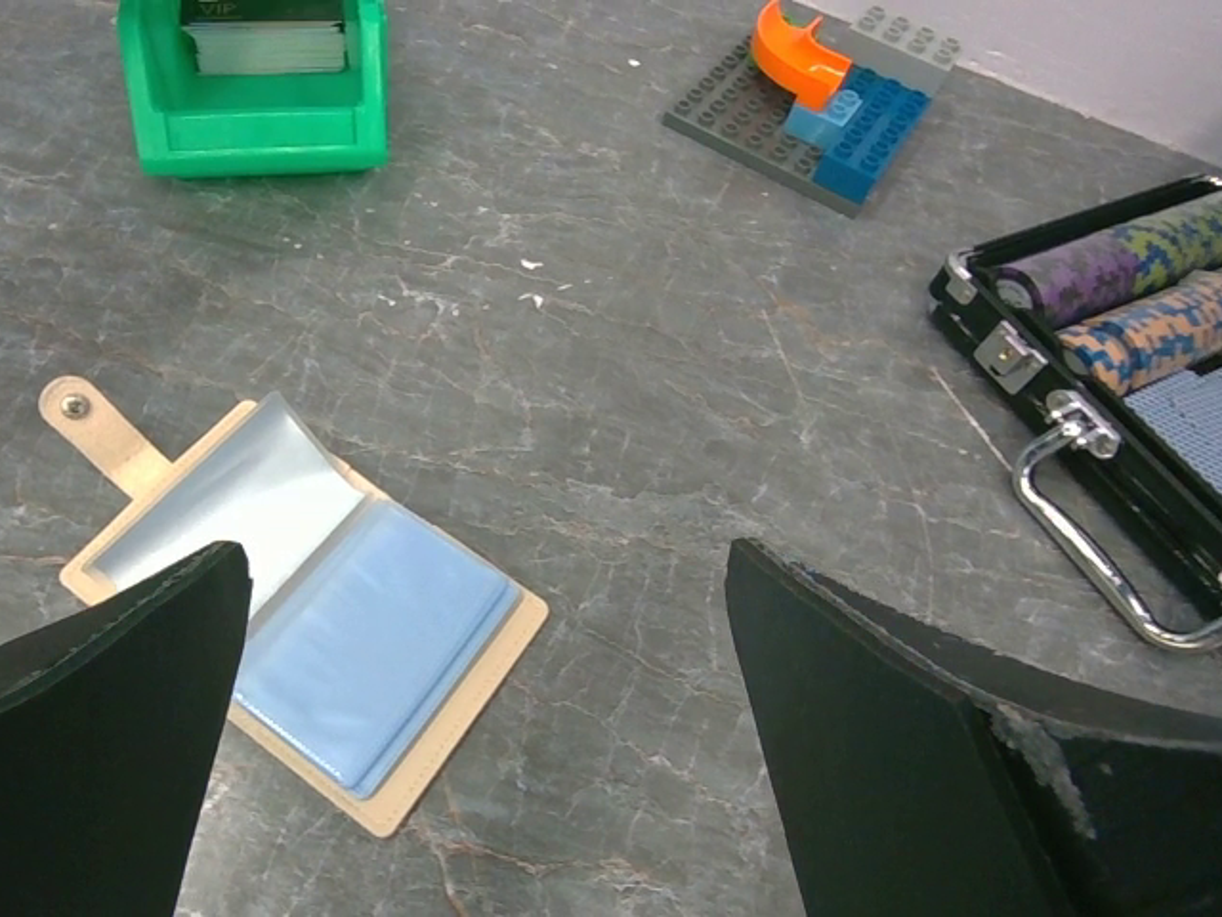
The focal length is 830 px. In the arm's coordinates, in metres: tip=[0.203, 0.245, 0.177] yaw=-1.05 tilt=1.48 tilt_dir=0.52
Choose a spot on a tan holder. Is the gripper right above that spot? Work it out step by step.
Tan holder: at (79, 411)
Where the gripper would land: (452, 778)
Gap right in the picture: about -0.150 m
Gap up in the picture: about 0.123 m
Picture right, in the arm's axes = (cos(yaw), sin(yaw)) = (cos(-1.05), sin(-1.05)) = (0.498, -0.867)
Picture up, in the arm's axes = (-sin(yaw), cos(yaw)) = (0.867, 0.498)
Move = gap right * picture right + gap up * picture up = -0.150 * (0.498, -0.867) + 0.123 * (0.867, 0.498) = (0.032, 0.191) m
Goal = tip + move = (0.203, 0.245) + (0.032, 0.191) = (0.235, 0.436) m
Distance to move = sqrt(0.032^2 + 0.191^2) = 0.194 m
Lined up (within 0.02 m)? 0.194 >= 0.02, so no
